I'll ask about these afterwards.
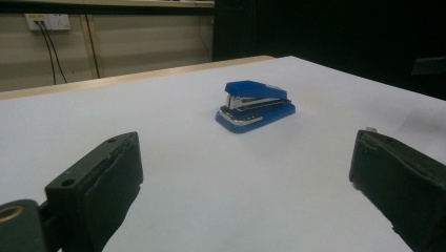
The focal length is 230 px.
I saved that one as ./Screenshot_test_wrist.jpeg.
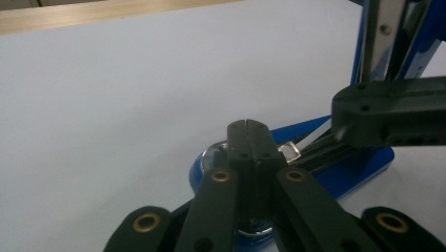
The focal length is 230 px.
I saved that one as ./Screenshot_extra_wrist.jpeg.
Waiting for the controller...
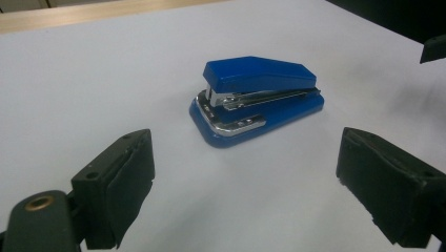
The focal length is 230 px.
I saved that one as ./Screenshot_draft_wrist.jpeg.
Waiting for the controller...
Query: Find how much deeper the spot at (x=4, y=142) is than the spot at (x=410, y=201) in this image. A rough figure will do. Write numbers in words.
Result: Four inches.
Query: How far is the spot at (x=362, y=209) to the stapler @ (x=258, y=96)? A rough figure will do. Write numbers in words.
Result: Five inches.
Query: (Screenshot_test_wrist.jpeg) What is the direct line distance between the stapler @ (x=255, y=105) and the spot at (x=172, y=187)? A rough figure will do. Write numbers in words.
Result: Seven inches.
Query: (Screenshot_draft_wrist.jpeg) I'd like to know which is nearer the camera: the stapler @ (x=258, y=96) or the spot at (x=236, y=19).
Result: The stapler @ (x=258, y=96).
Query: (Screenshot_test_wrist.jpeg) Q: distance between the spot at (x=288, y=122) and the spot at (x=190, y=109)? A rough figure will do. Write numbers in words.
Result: Six inches.
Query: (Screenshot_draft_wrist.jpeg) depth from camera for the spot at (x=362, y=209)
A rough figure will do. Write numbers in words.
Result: Seven inches.
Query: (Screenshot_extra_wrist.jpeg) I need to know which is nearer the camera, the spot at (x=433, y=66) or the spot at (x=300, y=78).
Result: The spot at (x=300, y=78).
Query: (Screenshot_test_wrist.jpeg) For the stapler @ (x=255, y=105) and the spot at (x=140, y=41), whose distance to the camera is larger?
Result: The spot at (x=140, y=41).
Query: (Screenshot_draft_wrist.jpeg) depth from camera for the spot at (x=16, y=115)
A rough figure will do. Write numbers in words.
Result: Seven inches.
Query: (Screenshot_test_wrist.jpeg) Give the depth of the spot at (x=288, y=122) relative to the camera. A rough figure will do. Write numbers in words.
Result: Fourteen inches.
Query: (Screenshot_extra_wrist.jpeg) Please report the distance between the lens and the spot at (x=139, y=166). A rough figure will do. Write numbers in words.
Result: Five inches.
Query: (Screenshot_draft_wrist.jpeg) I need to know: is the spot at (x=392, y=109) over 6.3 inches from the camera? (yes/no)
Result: Yes.
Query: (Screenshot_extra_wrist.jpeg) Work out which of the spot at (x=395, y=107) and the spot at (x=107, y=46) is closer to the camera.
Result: The spot at (x=395, y=107).
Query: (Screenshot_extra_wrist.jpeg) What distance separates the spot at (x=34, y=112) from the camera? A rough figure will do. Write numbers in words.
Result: Six inches.
